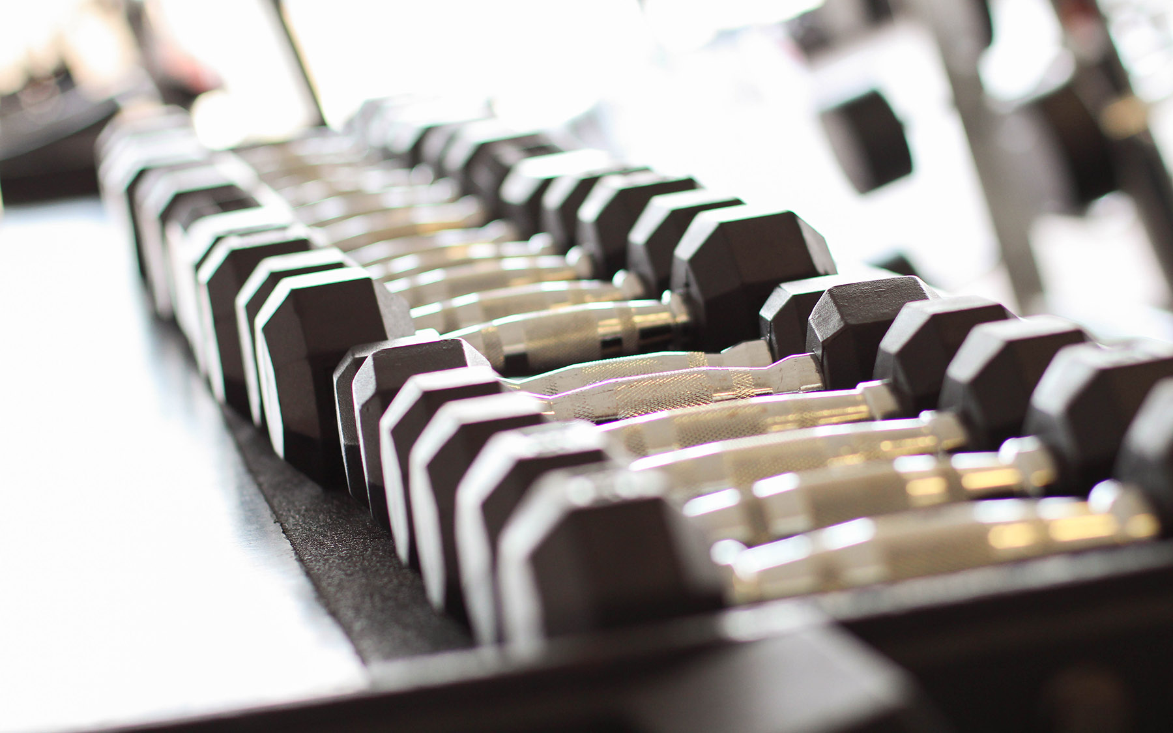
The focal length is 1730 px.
Q1. What is the maximum extent of the knurled grip seen at [932, 543]? Use cm. Reply in plain English.
A1. Maybe 13.4 cm.

